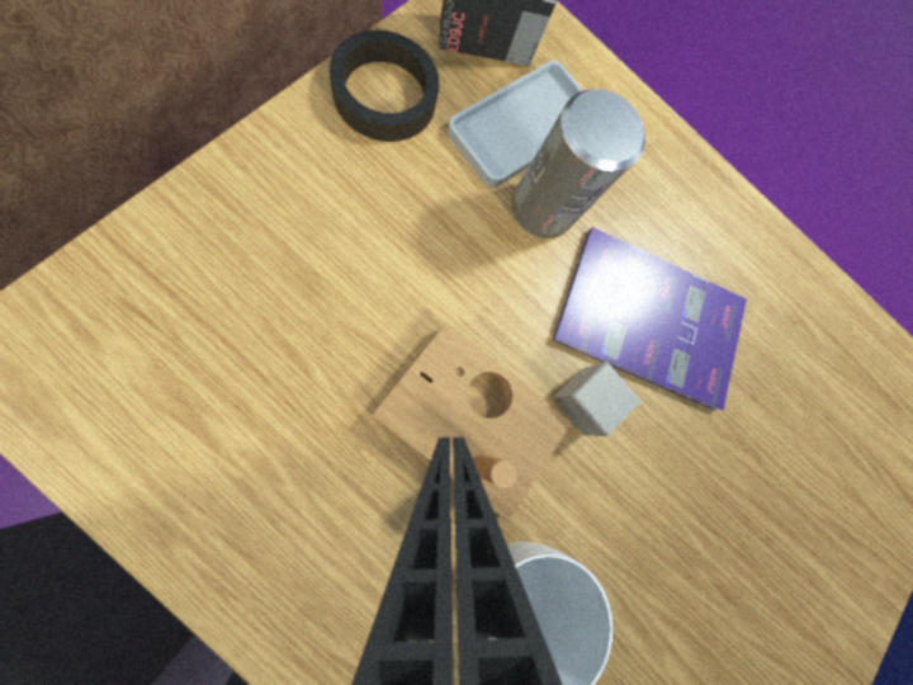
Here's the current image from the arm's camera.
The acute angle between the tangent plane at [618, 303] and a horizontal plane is 0 deg.
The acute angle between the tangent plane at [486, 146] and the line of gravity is 90 deg.
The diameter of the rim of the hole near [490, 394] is 0.039 meters.
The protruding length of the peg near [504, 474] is 0.062 meters.
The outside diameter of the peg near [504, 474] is 0.018 meters.
